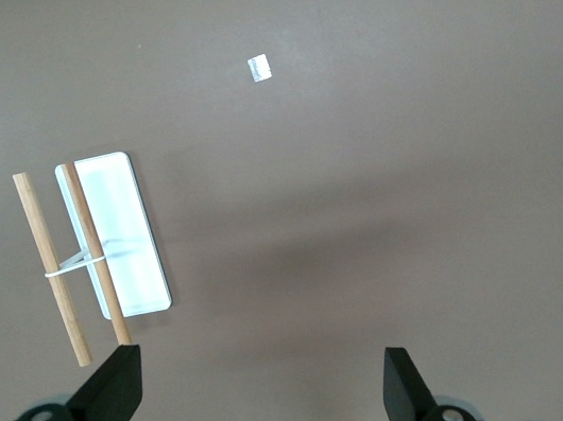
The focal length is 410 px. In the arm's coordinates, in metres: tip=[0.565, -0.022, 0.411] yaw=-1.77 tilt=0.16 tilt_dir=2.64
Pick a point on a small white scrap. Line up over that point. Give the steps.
Small white scrap: at (259, 67)
Where the gripper would land: (296, 174)
Error right in the picture ≈ -0.046 m
Error up in the picture ≈ 0.143 m
Picture right, in the arm's axes = (cos(yaw), sin(yaw)) = (cos(-1.77), sin(-1.77)) = (-0.198, -0.980)
Picture up, in the arm's axes = (-sin(yaw), cos(yaw)) = (0.980, -0.198)
Move = error right * picture right + error up * picture up = -0.046 * (-0.198, -0.980) + 0.143 * (0.980, -0.198) = (0.149, 0.017) m
Target = tip + move = (0.565, -0.022) + (0.149, 0.017) = (0.714, -0.005) m
Distance to move = sqrt(0.149^2 + 0.017^2) = 0.150 m
Lined up before the move (within 0.02 m)? 0.150 >= 0.02, so no
